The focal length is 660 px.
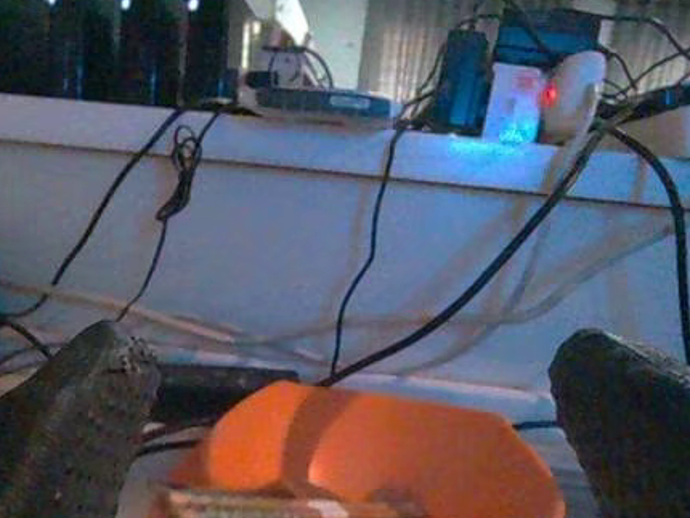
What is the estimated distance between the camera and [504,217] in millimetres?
517

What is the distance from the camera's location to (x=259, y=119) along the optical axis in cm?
50.8

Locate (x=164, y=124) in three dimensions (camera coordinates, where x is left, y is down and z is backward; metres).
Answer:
(0.141, -0.105, -0.509)

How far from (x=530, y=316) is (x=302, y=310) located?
183 mm

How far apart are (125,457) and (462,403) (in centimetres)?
48.9

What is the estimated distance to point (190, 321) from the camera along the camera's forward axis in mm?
539

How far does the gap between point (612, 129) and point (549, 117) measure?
0.170 feet

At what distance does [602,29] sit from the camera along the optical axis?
0.557 m

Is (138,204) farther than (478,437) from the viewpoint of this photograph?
Yes

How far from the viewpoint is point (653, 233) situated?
0.512 meters

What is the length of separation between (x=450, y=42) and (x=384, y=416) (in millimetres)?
324

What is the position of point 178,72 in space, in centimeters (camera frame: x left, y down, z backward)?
(14.8, -16.5, -58.4)

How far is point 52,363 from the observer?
82mm

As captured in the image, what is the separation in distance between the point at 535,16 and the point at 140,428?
554 millimetres

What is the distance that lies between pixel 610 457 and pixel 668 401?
0.044ft

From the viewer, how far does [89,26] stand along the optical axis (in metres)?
0.580

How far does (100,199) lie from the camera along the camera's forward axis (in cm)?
53.4

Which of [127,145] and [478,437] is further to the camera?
[127,145]

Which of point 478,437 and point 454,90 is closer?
point 478,437

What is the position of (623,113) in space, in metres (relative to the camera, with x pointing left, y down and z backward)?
(-0.216, -0.113, -0.531)

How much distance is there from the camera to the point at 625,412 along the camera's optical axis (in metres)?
0.081
